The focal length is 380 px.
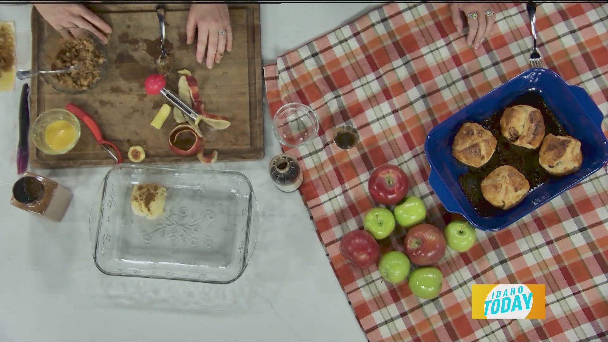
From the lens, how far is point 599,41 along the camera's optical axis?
1128 millimetres

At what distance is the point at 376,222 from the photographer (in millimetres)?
1048

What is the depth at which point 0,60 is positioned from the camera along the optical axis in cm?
114

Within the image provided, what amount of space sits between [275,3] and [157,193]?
0.68 metres

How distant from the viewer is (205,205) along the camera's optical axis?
1.16 m

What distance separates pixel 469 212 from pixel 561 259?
0.98ft

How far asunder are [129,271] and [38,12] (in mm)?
823

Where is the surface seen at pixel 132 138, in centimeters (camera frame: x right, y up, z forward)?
(-50, 9, 112)

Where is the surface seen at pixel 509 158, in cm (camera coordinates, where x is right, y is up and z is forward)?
(60, 4, 111)

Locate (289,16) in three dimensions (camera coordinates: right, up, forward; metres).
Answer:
(-0.05, 0.48, 1.18)

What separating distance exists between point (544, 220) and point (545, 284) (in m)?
0.18

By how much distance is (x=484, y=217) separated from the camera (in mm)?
1077

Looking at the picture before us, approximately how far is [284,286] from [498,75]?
35.2 inches

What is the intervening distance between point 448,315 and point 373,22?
0.89m

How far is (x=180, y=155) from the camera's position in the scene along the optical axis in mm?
1126

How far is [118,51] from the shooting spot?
1137mm

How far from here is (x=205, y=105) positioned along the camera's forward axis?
44.3 inches

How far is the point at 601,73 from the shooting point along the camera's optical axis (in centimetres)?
112
